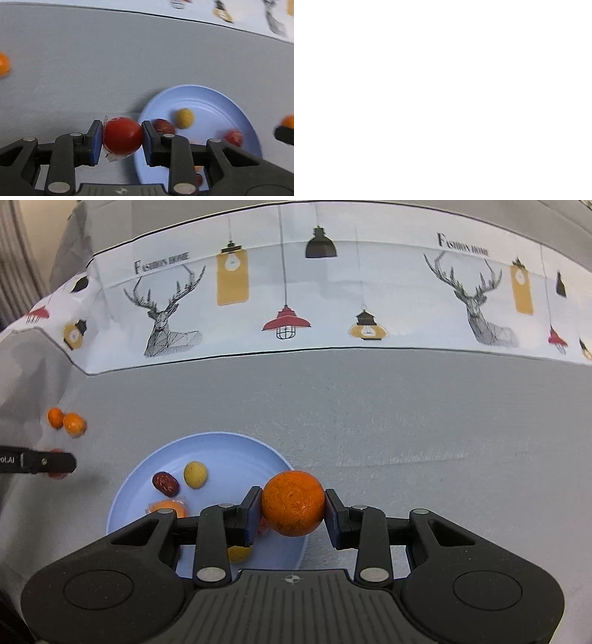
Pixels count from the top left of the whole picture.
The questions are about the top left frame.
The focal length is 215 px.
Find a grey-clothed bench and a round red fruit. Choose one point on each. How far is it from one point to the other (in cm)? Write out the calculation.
Grey-clothed bench: at (101, 54), depth ≈ 32.4 cm
Round red fruit: at (123, 139), depth ≈ 13.5 cm
Offset in the image plane ≈ 7.9 cm
Depth offset = 32.4 - 13.5 = 18.9 cm
Total distance = √(offset in the image plane² + depth offset²) = √(7.9² + 18.9²) = 20.5 cm
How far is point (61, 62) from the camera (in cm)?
29.7
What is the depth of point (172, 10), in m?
0.441
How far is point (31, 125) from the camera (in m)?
0.232
